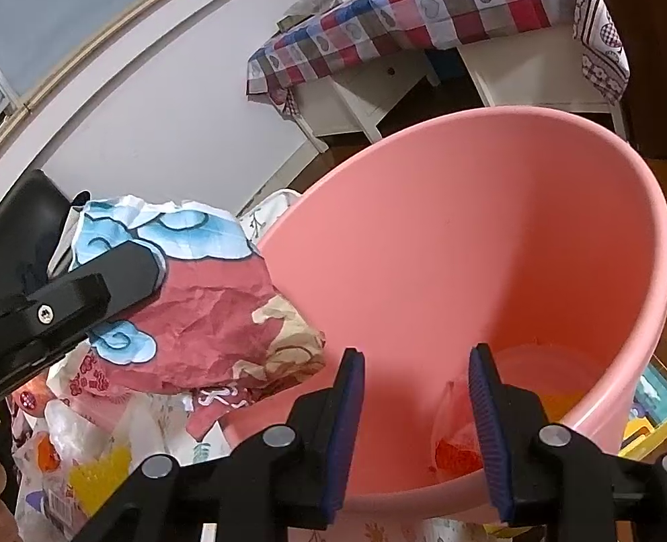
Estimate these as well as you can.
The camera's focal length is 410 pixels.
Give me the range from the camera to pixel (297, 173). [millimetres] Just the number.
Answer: 1739
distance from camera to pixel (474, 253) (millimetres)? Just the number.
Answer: 289
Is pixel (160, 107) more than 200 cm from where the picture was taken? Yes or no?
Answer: No
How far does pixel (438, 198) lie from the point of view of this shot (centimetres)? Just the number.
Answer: 26.9
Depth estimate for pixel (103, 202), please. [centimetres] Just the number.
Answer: 13.2
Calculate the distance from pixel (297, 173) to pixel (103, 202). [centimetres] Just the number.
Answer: 165.5
